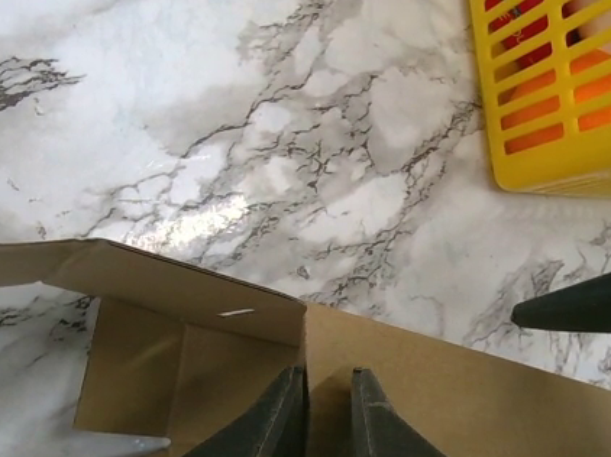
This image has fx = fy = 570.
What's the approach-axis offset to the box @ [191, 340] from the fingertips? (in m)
Around 0.052 m

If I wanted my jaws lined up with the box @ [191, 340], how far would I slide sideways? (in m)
Left: 0.056 m

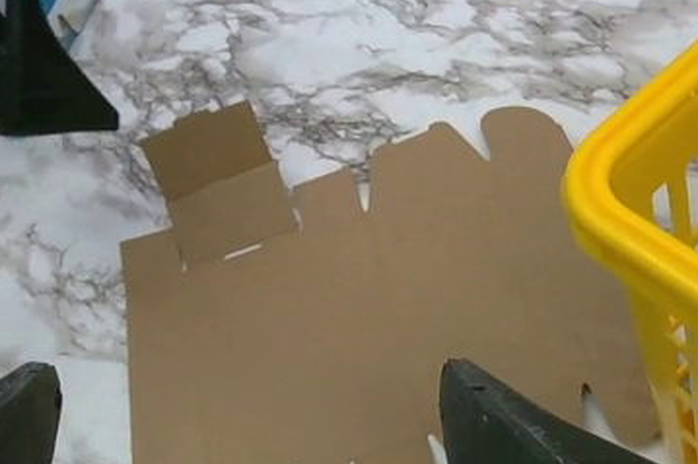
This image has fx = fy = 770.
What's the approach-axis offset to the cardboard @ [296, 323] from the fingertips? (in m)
Around 0.227 m

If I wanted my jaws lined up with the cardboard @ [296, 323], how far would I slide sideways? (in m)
Right: 0.021 m

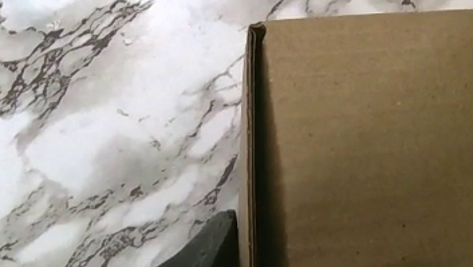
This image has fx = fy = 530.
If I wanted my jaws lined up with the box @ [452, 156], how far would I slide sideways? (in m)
Right: 0.035 m

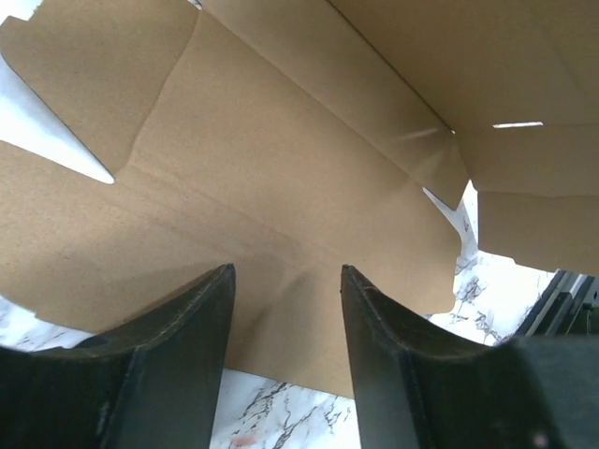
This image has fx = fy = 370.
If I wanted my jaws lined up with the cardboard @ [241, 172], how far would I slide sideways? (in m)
Left: 0.021 m

